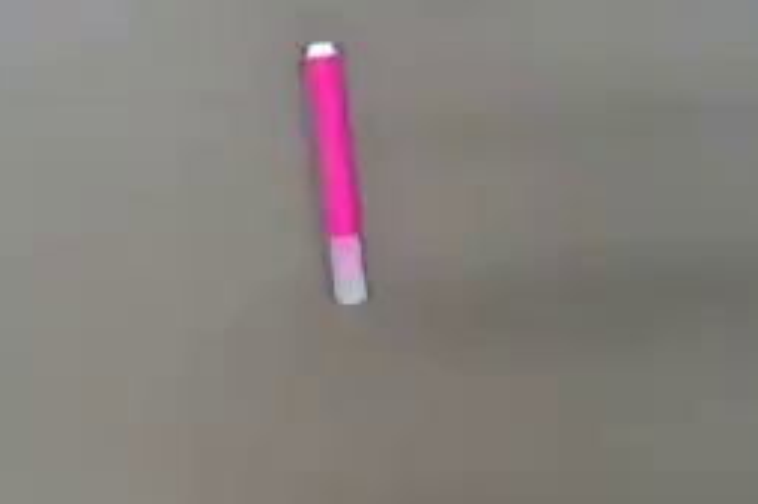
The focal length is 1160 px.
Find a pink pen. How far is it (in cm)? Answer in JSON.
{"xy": [335, 165], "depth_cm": 58.2}
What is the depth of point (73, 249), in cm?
59.9
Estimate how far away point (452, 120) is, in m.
0.586
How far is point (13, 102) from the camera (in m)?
0.584
